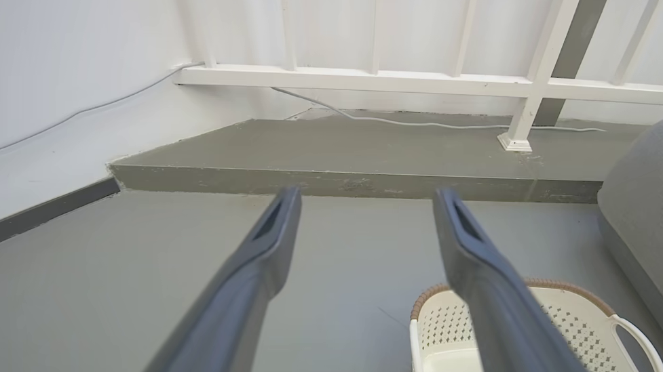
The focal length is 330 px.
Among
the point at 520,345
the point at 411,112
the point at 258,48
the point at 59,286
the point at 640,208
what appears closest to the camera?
the point at 520,345

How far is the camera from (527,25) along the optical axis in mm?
889

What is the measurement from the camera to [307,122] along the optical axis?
97.0 cm

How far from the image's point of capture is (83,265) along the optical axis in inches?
26.55

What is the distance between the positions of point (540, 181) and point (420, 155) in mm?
292

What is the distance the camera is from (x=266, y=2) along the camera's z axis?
843mm

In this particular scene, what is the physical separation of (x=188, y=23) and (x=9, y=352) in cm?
69.1

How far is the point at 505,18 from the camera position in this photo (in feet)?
2.90

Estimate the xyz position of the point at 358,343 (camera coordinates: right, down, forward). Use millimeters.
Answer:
(46, 262, 548)

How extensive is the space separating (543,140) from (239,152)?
0.83 metres

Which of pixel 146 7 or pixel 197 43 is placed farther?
pixel 197 43

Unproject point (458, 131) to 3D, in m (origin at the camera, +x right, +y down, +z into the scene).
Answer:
(0.367, -0.157, 0.926)

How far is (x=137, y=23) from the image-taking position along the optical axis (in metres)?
0.68

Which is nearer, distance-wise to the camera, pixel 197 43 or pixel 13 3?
pixel 13 3

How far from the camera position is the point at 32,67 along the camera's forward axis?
616 millimetres

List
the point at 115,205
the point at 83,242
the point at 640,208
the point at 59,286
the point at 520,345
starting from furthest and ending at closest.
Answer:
the point at 115,205
the point at 83,242
the point at 59,286
the point at 640,208
the point at 520,345

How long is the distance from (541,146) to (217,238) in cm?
86.1

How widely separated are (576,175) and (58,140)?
1171mm

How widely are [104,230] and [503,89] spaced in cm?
96.2

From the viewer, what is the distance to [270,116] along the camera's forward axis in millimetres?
1000

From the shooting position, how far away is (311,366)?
52.4 cm

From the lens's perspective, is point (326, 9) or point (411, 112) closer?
point (326, 9)

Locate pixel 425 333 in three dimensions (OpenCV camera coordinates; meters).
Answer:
(0.138, 0.215, 0.477)
